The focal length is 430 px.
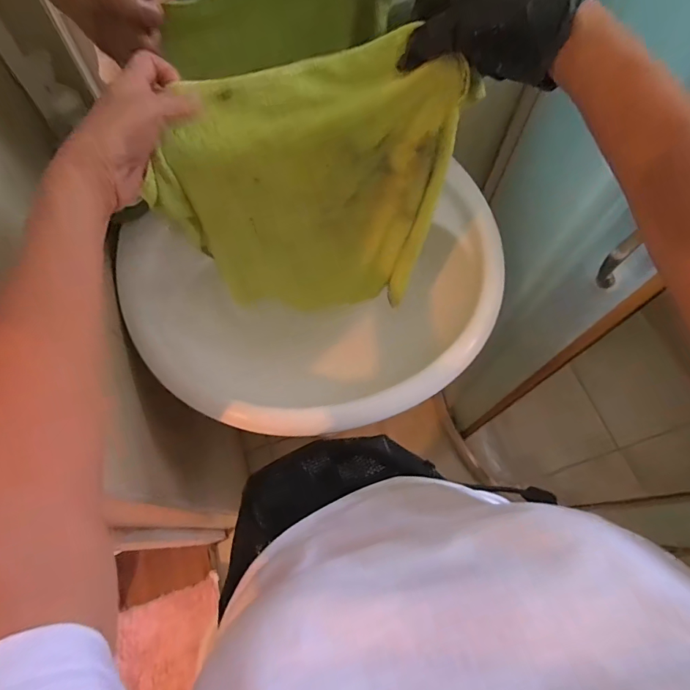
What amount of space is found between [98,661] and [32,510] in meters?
0.079

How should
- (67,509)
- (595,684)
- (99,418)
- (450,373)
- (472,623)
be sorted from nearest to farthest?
(595,684) < (472,623) < (67,509) < (99,418) < (450,373)

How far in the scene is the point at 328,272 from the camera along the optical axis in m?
0.582

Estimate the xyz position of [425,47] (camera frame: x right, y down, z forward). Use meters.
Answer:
(0.063, -0.231, 0.331)

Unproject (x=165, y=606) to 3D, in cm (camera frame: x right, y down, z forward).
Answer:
(-46.1, 67.4, 110.0)

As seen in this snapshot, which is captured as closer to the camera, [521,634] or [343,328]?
[521,634]

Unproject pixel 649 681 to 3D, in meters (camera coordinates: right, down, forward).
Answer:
(0.108, 0.119, 0.152)

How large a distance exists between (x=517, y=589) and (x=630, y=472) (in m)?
1.410

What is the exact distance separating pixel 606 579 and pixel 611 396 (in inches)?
52.70

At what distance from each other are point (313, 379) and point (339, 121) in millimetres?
397

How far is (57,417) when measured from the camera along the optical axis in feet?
0.745

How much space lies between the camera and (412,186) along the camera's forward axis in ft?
1.520

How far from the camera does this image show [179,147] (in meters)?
0.359

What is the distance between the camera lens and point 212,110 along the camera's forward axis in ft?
1.156

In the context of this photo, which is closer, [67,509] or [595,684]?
[595,684]

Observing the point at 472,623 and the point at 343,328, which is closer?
the point at 472,623

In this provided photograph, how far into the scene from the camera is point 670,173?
25.0cm

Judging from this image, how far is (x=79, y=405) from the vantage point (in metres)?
0.242

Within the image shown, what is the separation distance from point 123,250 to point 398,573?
59.8cm

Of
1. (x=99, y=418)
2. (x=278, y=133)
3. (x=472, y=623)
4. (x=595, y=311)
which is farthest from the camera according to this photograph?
(x=595, y=311)

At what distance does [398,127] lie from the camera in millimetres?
390

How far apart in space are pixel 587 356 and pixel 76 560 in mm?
1432

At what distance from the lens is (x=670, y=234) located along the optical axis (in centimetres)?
25.9
